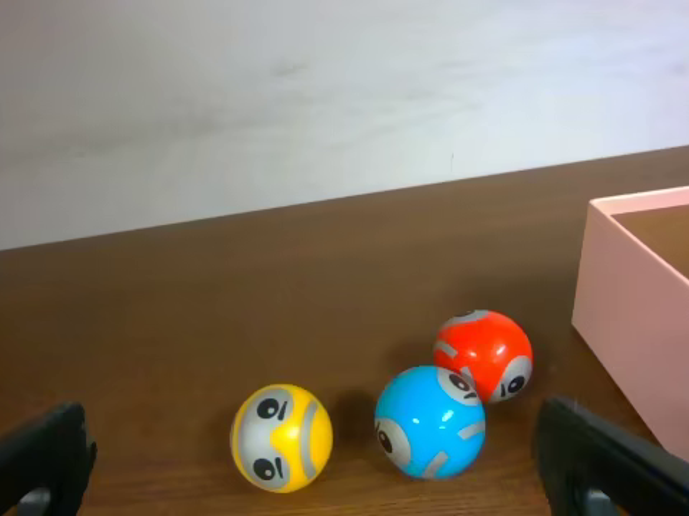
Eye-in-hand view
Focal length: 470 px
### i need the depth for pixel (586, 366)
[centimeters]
About 32.0 centimeters.

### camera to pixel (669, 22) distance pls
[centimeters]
About 54.1 centimeters.

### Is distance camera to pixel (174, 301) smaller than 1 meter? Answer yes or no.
Yes.

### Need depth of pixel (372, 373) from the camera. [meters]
About 0.340 meters.

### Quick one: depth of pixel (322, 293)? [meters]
About 0.438 meters.

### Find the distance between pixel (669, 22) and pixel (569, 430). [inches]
About 24.9 inches.

